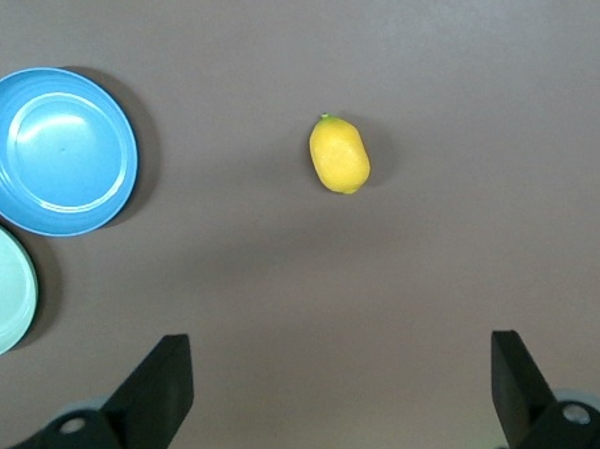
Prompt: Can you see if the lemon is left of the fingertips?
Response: yes

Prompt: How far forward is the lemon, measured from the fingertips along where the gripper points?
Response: Approx. 38.1 centimetres.

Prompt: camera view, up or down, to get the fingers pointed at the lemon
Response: Up, as the camera sees it.

